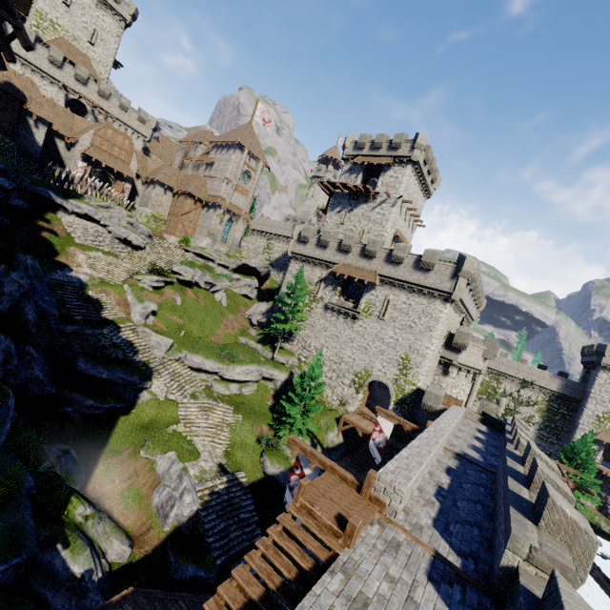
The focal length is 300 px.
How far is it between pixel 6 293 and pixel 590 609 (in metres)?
28.2

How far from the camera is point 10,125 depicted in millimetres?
27578

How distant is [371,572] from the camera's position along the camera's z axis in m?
7.26

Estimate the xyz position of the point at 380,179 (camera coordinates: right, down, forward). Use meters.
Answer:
(9.90, -16.37, 39.84)

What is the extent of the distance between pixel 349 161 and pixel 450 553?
4383 centimetres

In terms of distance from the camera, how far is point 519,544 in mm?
7730

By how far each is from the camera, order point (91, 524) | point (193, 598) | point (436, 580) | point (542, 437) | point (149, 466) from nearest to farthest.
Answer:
point (436, 580)
point (193, 598)
point (91, 524)
point (149, 466)
point (542, 437)

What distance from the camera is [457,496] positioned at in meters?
12.5

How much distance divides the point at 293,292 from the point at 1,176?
24.1 metres

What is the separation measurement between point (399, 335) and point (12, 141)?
40.3 metres

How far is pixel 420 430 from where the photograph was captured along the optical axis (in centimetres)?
1831

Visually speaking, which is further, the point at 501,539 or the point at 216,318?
the point at 216,318

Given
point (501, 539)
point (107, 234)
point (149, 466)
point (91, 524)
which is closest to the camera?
point (501, 539)

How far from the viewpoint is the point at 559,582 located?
5.94m

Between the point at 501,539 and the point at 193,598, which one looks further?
the point at 193,598

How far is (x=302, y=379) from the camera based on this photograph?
25.3m

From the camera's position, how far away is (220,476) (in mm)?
19812

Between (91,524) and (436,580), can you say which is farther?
(91,524)

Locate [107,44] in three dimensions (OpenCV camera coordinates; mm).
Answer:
(-31692, -41773, 48875)

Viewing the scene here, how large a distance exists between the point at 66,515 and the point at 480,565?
16.3 meters

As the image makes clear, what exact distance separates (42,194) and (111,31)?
42573 millimetres

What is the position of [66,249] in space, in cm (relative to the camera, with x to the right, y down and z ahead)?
(-2159, -504, 2758)

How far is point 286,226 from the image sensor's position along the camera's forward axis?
57.1m
